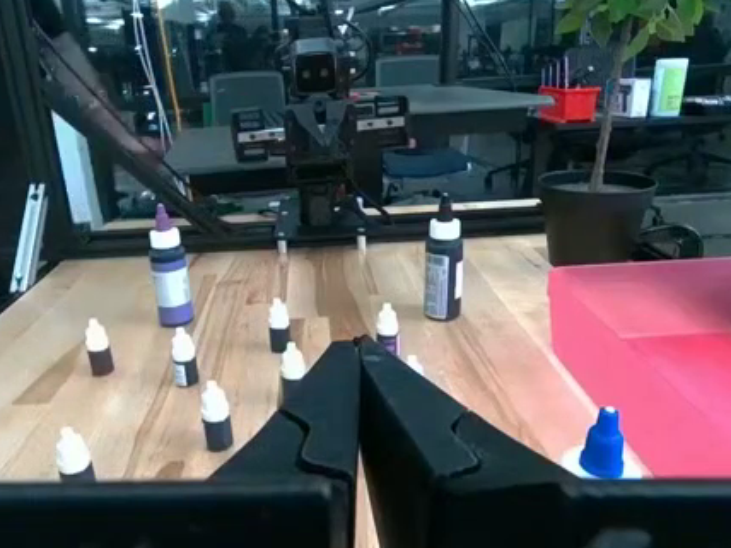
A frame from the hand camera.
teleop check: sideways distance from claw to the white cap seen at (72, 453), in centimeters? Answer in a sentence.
The horizontal offset in the image from the tool tip to the white cap seen at (72, 453) is 15.0 centimeters to the left.
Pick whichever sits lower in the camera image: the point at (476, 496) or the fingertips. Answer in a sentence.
The point at (476, 496) is lower in the camera image.
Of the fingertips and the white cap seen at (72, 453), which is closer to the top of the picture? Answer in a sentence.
The fingertips are nearer the top of the picture than the white cap seen at (72, 453).
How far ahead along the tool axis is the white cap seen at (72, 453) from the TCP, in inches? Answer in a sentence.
In the gripper's forward direction, the gap from the tips to the white cap seen at (72, 453) measures 6.6 inches.
